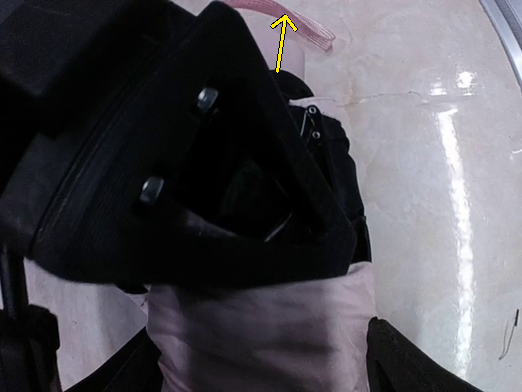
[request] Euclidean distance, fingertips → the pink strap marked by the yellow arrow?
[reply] Something like 15.8 centimeters.
